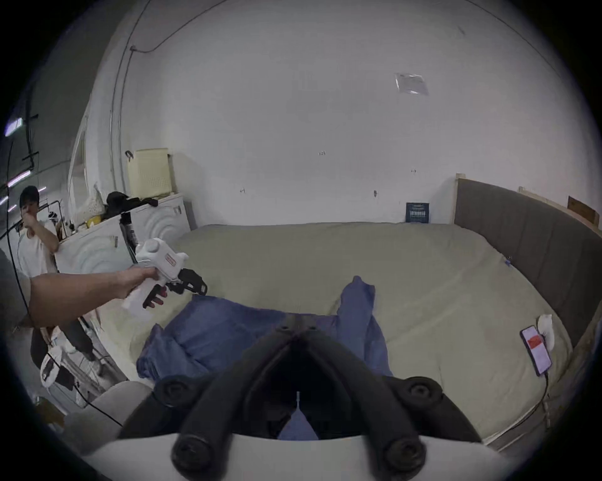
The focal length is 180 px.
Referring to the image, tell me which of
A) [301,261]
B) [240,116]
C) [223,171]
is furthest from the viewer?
[223,171]

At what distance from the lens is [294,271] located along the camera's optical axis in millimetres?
638

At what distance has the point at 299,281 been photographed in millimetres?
580

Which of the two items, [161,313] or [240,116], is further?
[240,116]

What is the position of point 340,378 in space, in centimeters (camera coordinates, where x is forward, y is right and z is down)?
(5.3, 1.5, 5.2)

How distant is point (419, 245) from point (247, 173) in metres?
1.228

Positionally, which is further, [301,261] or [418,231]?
[418,231]

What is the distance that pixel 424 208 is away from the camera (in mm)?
1023

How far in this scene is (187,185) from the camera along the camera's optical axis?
57.08 inches

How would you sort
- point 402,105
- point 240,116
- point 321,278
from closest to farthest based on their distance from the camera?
point 321,278 → point 402,105 → point 240,116

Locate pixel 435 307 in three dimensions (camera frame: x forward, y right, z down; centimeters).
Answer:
(36.5, 35.7, 17.9)

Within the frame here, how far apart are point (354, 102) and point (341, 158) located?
40.5cm

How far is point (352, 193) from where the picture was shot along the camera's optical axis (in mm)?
1126

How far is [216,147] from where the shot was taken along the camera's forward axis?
1.232 metres

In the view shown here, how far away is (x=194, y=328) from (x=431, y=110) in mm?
1626

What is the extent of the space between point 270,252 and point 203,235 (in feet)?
2.328

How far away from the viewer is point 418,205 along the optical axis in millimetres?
1032

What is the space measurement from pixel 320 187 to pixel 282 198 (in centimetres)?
28.7

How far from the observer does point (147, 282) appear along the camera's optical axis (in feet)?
1.048

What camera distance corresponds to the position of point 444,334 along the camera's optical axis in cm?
28.7

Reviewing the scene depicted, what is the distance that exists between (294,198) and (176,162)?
131.0 centimetres

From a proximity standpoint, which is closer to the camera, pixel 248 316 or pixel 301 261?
pixel 248 316

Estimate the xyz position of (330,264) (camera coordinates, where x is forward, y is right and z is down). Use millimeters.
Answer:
(661, 110, 89)
